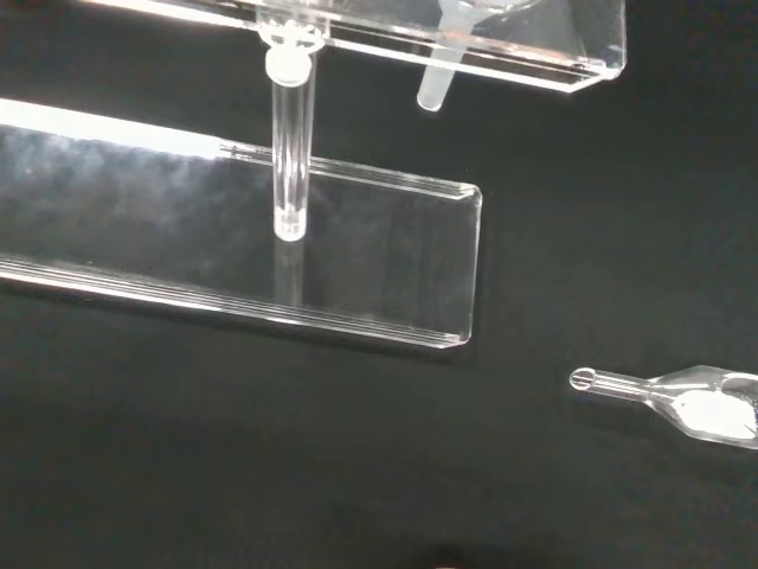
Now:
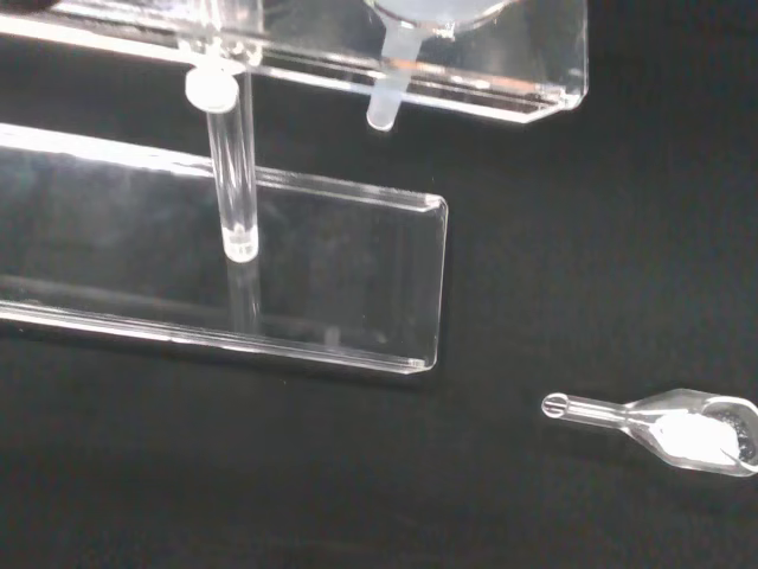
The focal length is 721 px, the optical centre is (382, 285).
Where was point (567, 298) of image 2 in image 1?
[594, 281]
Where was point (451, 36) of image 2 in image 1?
[505, 14]
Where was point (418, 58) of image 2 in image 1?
[474, 33]
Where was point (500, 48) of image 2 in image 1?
[548, 25]
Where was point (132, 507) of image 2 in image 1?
[190, 460]
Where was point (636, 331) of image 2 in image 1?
[659, 313]
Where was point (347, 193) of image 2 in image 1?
[387, 181]
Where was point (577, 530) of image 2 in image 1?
[603, 494]
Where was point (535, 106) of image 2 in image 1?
[579, 76]
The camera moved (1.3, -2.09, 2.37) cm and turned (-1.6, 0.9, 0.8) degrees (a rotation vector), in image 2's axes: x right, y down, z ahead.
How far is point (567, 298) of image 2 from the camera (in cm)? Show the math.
Same point in image 1: (594, 281)
Lens distortion: small
With the camera's turn undone = (594, 281) rotated by (1.6, -0.9, -0.8) degrees = (582, 258)
Disparity in y = 258 - 298 = -40 px
Pixels from centre = 258 - 285 = -27 px
Depth = (focal length * move down - pixels from centre * move ahead) / disparity = (721 * (-2.09) - (-27) * 2.37) / (-40) = (-1506.89 - (-63.99)) / (-40) = -1442.9 / (-40) = 36.1 cm
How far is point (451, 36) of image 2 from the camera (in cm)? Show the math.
Same point in image 1: (505, 14)
Lens distortion: small
With the camera's turn undone = (505, 14) rotated by (1.6, -0.9, -0.8) degrees = (491, -10)
Disparity in y = -10 - 36 = -46 px
Pixels from centre = -10 - 285 = -295 px
Depth = (focal length * move down - pixels from centre * move ahead) / disparity = (721 * (-2.09) - (-295) * 2.37) / (-46) = (-1506.89 - (-699.15)) / (-46) = -807.74 / (-46) = 17.6 cm
